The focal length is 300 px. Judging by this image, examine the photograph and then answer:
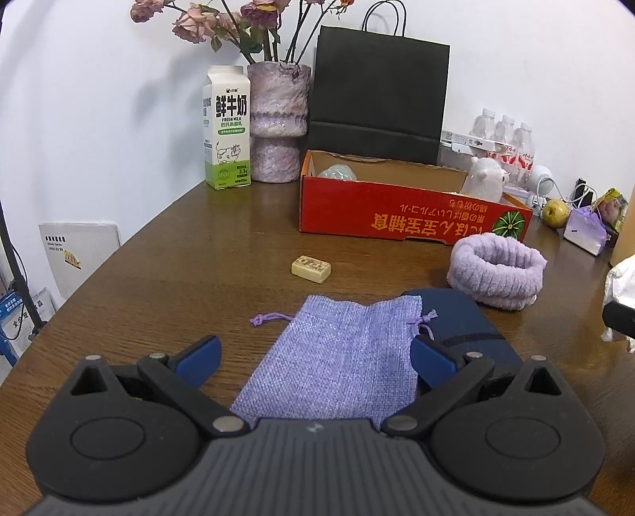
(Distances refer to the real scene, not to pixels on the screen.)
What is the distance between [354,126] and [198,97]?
371 mm

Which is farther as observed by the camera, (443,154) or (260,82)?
(443,154)

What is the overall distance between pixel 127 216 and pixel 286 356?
0.768m

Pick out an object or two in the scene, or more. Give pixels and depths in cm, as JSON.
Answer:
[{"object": "white plush", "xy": [484, 179], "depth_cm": 35.0}, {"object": "dark blue case", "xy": [457, 322], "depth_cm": 18.1}, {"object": "black paper bag", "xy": [381, 91], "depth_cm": 46.9}, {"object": "milk carton", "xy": [227, 131], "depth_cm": 46.3}, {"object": "red cardboard box", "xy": [397, 220], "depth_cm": 34.5}, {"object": "small yellow tile", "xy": [310, 269], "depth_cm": 26.7}]

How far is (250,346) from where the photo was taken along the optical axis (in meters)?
0.194

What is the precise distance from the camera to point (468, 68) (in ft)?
1.673

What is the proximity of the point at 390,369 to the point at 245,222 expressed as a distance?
0.933ft

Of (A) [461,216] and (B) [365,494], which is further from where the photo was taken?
(A) [461,216]

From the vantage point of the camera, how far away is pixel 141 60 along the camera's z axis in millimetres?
505

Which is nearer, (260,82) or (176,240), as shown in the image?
(176,240)

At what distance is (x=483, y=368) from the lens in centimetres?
8.1

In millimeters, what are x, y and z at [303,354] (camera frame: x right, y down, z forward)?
(-8, 57, 180)

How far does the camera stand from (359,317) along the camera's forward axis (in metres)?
0.209

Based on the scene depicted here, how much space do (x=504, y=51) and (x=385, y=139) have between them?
1.445 feet

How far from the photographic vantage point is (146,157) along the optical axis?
63.2 cm

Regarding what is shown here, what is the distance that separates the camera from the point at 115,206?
69.4cm

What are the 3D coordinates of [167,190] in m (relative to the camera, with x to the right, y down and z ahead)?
(-0.383, -0.190, 0.678)

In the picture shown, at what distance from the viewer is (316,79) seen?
46.4 centimetres
